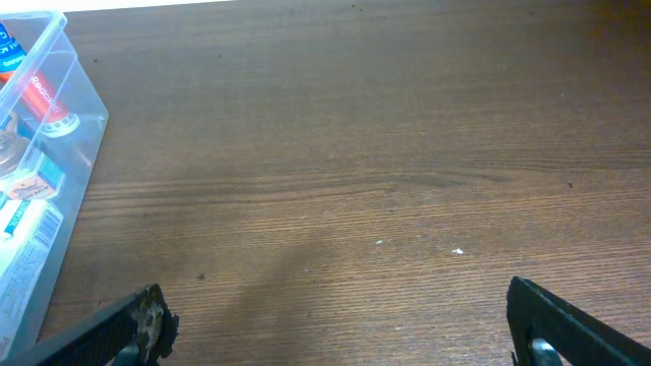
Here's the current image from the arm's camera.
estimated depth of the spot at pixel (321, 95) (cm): 36
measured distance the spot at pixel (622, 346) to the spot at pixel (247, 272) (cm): 20
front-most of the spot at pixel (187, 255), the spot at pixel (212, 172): spot at pixel (187, 255)
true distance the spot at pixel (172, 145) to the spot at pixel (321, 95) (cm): 16
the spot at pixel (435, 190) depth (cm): 27
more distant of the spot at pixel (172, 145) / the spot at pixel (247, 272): spot at pixel (172, 145)
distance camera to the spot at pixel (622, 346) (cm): 6
